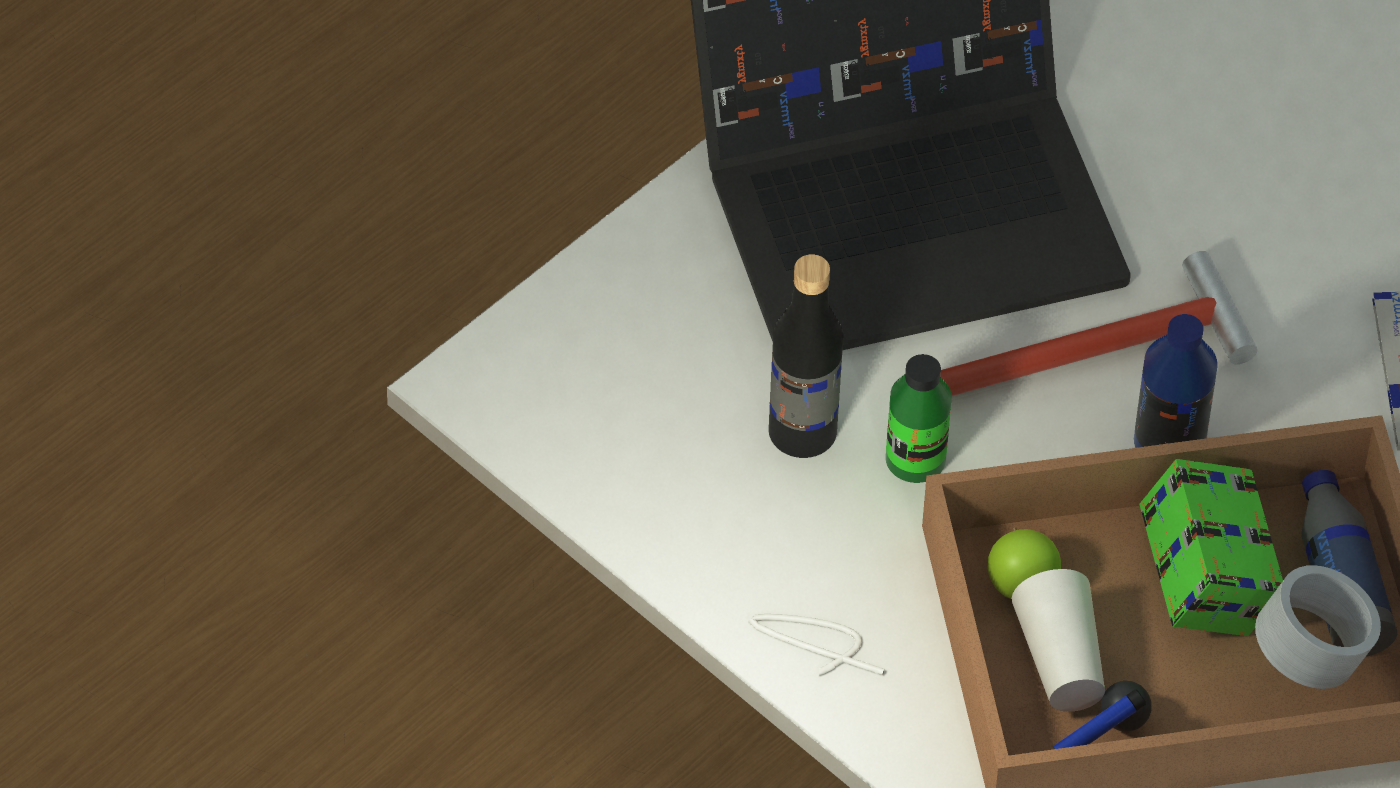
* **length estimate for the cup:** 0.12 m
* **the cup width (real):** 0.06 m
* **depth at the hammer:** 5.15 m
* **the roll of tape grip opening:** 0.09 m
